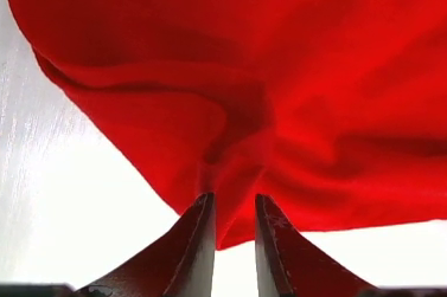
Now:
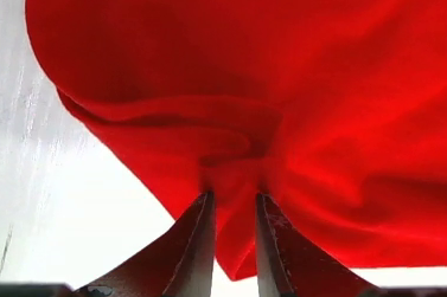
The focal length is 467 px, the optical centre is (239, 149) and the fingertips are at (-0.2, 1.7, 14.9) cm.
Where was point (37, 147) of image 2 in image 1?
[12, 127]
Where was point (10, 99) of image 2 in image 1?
out of view
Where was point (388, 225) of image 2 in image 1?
[360, 183]
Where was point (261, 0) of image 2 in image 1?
out of view
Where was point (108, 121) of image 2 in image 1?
[88, 87]
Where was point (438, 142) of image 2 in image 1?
[403, 96]
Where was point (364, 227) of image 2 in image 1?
[338, 186]
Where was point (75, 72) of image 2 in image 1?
[54, 35]
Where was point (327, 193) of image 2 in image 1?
[304, 154]
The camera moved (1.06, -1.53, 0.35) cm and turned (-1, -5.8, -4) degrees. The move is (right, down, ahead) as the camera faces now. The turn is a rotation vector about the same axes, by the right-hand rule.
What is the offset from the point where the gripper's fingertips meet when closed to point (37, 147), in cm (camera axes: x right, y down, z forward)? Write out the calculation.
Match in image 1: (12, 127)
Lens distortion: small
Without the rotation = (12, 127) rotated by (1, 5.8, 4) degrees = (70, 106)
Disparity in y = 106 - 147 = -41 px
Pixels from centre = 106 - 149 = -43 px
Depth = (focal length * move down - pixels from centre * move ahead) / disparity = (467 * (-1.53) - (-43) * 0.35) / (-41) = (-714.51 - (-15.05)) / (-41) = -699.46 / (-41) = 17.1 cm
Right of the camera = (x - centre x) * depth / focal length = (37 - 239) * 17.1 / 467 = -7.4 cm
Down from the camera = (y - centre y) * depth / focal length = (147 - 149) * 17.1 / 467 = -0.1 cm
From the fingertips = (right, down, depth) - fingertips = (-7.4, -0.1, 17.1) - (-0.2, 1.7, 14.9) = (-7.2, -1.8, 2.2) cm
Between the fingers? no
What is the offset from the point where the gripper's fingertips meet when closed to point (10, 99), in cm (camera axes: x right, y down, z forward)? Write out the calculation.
Match in image 1: out of view, so can't triangulate
Depth ≈ 15.5 cm
Right of the camera = (x - centre x) * depth / focal length = (10 - 239) * 15.5 / 467 = -7.6 cm
Down from the camera = (y - centre y) * depth / focal length = (99 - 149) * 15.5 / 467 = -1.7 cm
From the fingertips = (right, down, depth) - fingertips = (-7.6, -1.7, 15.5) - (-0.2, 1.7, 14.9) = (-7.4, -3.4, 0.6) cm
Between the fingers? no
